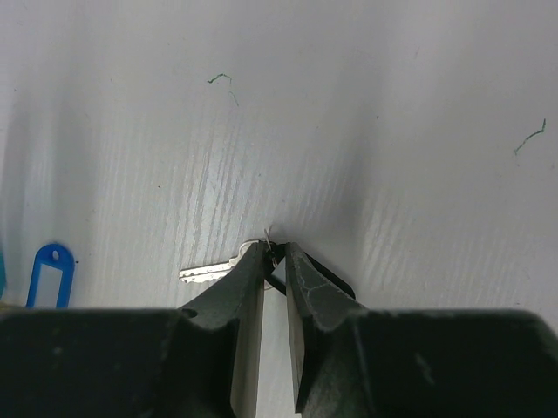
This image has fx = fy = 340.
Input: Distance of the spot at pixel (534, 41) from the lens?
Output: 135mm
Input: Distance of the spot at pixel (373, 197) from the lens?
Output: 151mm
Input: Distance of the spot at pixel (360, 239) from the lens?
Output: 154mm
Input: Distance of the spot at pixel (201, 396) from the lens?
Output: 49mm
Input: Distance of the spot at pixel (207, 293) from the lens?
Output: 90mm
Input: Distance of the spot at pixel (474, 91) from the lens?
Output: 140mm
